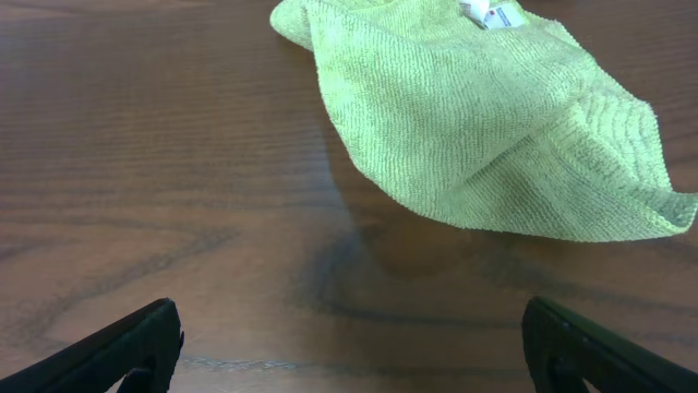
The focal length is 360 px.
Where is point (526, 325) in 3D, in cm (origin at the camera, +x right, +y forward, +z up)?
(4.8, 9.4, -3.5)

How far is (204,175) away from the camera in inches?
8.04

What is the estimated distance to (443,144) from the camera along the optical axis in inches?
5.89

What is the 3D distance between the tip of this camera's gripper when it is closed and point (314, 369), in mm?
82

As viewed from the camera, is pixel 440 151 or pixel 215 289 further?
pixel 215 289

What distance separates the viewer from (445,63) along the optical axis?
6.18 inches

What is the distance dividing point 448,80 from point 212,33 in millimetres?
181

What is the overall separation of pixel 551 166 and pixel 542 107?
3.5 cm

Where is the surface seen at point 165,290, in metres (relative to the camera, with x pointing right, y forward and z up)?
(-0.092, 0.179, -0.049)

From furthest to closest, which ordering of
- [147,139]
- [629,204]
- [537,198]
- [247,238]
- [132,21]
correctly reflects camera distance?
[132,21]
[147,139]
[247,238]
[537,198]
[629,204]

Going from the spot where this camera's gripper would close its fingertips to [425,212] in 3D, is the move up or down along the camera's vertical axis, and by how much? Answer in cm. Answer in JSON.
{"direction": "up", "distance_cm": 2.7}

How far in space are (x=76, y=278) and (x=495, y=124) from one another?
220 millimetres

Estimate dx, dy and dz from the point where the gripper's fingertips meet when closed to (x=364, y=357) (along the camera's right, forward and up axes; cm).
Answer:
(0.9, 6.8, -4.0)

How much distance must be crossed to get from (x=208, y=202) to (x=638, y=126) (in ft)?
0.794

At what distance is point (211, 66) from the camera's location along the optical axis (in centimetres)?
23.7

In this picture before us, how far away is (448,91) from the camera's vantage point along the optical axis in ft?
0.495

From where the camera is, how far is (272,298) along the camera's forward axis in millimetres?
175

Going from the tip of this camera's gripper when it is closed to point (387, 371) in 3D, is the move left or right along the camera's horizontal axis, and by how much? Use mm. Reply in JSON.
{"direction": "right", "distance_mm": 19}

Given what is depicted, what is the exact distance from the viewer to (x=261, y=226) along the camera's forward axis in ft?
0.624

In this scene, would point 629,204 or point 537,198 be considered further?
point 537,198

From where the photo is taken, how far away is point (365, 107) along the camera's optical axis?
16.4 cm

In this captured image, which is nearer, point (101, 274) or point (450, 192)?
point (450, 192)

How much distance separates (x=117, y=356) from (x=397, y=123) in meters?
0.127

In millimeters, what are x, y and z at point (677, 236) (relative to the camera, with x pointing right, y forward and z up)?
(166, 175, -21)

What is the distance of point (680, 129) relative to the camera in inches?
7.88

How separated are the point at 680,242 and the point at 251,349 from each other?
21.6 centimetres

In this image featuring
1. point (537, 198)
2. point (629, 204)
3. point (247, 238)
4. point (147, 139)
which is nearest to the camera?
point (629, 204)
